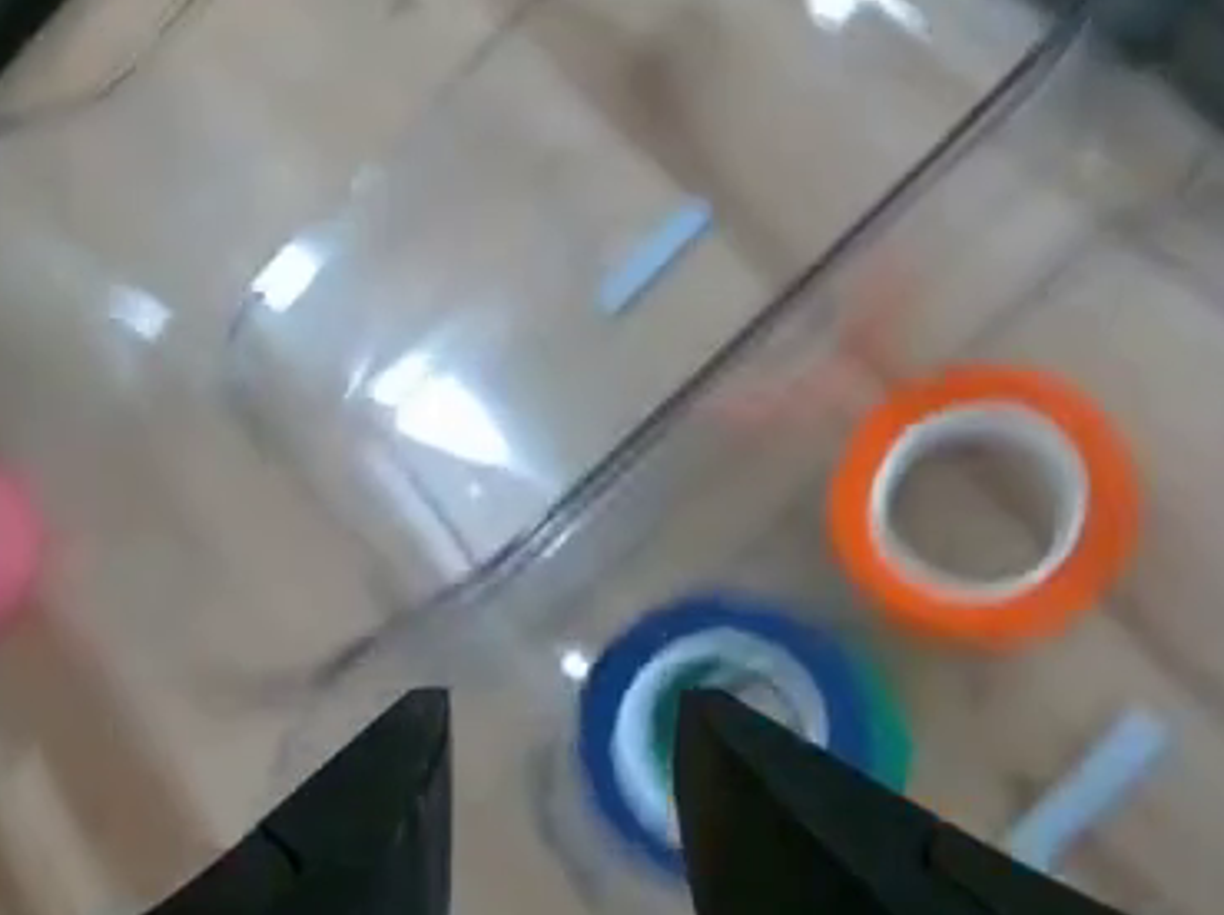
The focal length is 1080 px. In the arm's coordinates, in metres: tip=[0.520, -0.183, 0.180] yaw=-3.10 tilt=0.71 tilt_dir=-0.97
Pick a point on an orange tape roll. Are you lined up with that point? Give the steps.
Orange tape roll: at (980, 406)
Spot straight below the gripper: (812, 772)
Gap right in the picture ≈ 0.044 m
Gap up in the picture ≈ 0.077 m
Picture right, in the arm's axes = (cos(yaw), sin(yaw)) = (cos(-3.10), sin(-3.10)) = (-0.999, -0.042)
Picture up, in the arm's axes = (-sin(yaw), cos(yaw)) = (0.042, -0.999)
Move = gap right × picture right + gap up × picture up = 0.044 × (-0.999, -0.042) + 0.077 × (0.042, -0.999) = (-0.041, -0.079) m
New position = tip + move = (0.520, -0.183) + (-0.041, -0.079) = (0.479, -0.262) m
Length of the move = √((-0.041)² + (-0.079)²) = 0.089 m
Lined up (within 0.02 m)? 0.089 ≥ 0.02, so no
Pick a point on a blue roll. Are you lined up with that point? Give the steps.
Blue roll: at (724, 641)
Spot straight below the gripper: (812, 772)
Gap right in the picture ≈ -0.009 m
Gap up in the picture ≈ 0.025 m
Picture right, in the arm's axes = (cos(yaw), sin(yaw)) = (cos(-3.10), sin(-3.10)) = (-0.999, -0.042)
Picture up, in the arm's axes = (-sin(yaw), cos(yaw)) = (0.042, -0.999)
Move = gap right × picture right + gap up × picture up = -0.009 × (-0.999, -0.042) + 0.025 × (0.042, -0.999) = (0.010, -0.025) m
New position = tip + move = (0.520, -0.183) + (0.010, -0.025) = (0.530, -0.208) m
Length of the move = √(0.010² + (-0.025)²) = 0.027 m
Lined up (within 0.02 m)? 0.027 ≥ 0.02, so no
